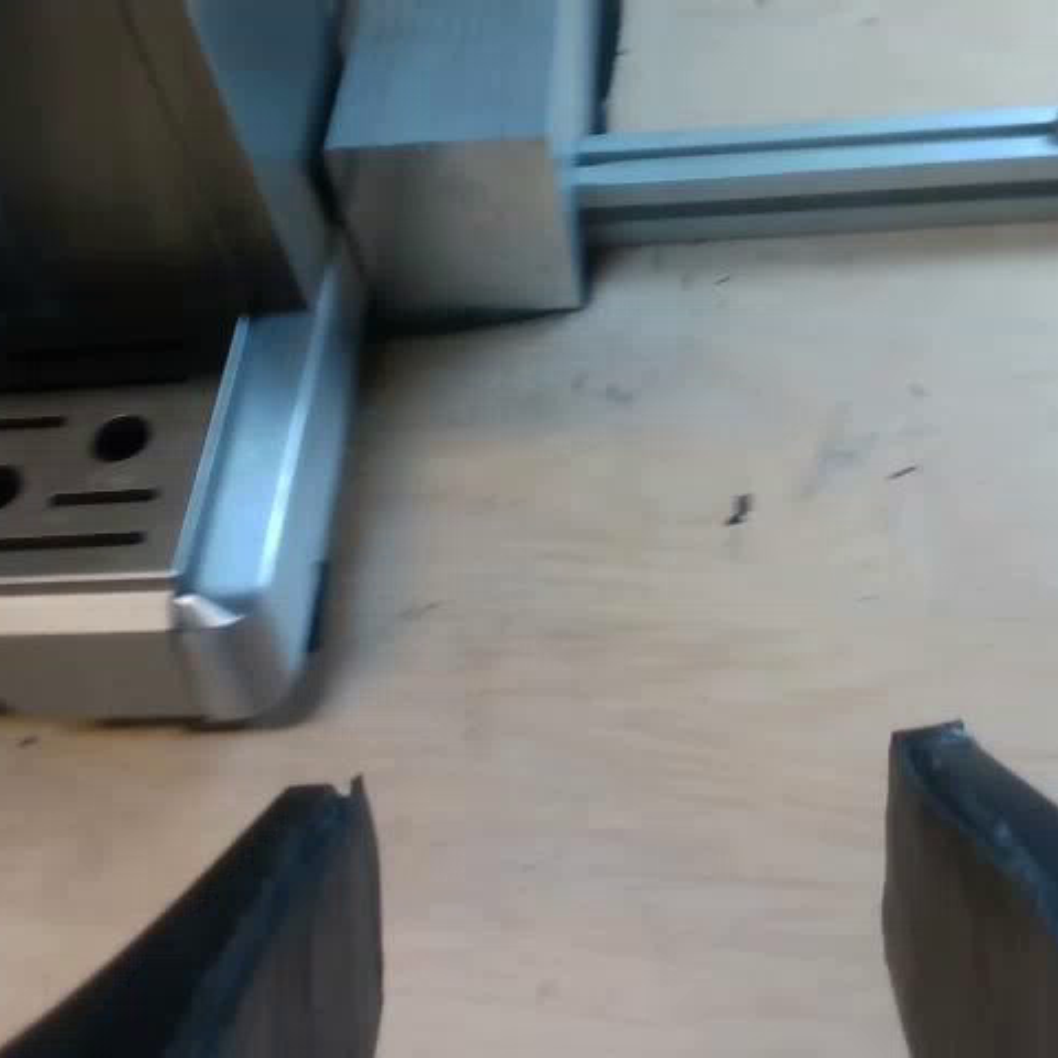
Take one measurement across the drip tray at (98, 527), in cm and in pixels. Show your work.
Real size: about 12.3 cm
Edge pixels: (111, 342), (111, 717)
Apparent size = 717 - 342 = 375 px
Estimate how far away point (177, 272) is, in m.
0.439
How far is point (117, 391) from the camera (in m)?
0.427
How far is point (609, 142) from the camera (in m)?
0.511
